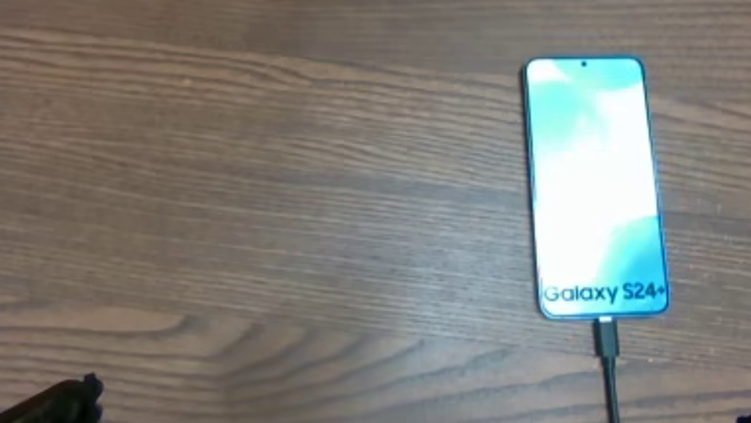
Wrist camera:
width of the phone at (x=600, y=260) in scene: 75 millimetres
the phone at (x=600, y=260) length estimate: 156 millimetres
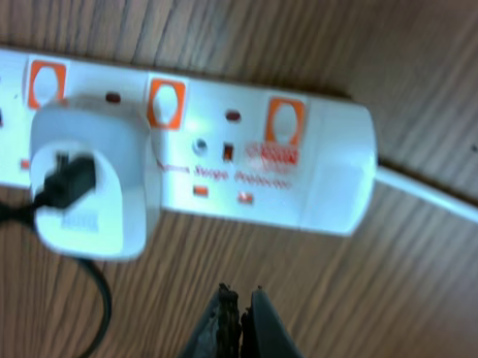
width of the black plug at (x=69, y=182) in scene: 11 millimetres
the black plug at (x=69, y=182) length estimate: 24 millimetres
